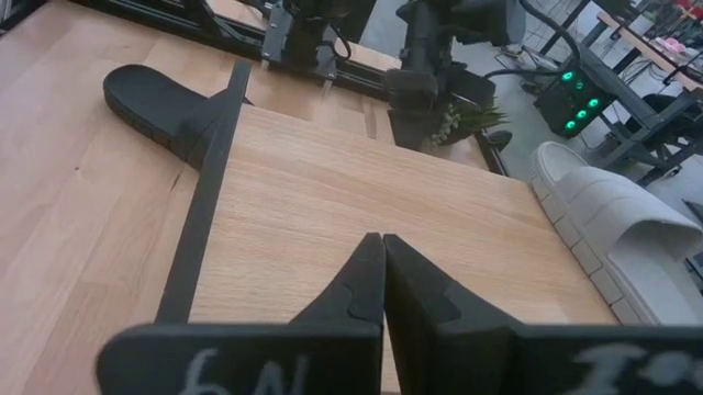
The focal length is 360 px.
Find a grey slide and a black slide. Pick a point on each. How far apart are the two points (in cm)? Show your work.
Grey slide: pixel (631, 239), depth ≈ 27.8 cm
Black slide: pixel (171, 114), depth ≈ 39.0 cm
Gap across the image ≈ 43.5 cm
Depth gap = 39.0 - 27.8 = 11.2 cm
Straight-line distance = √(gap across the image² + depth gap²) = √(43.5² + 11.2²) = 44.9 cm
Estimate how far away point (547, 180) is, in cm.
32.8
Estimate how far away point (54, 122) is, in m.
0.362
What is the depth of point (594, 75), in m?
3.099
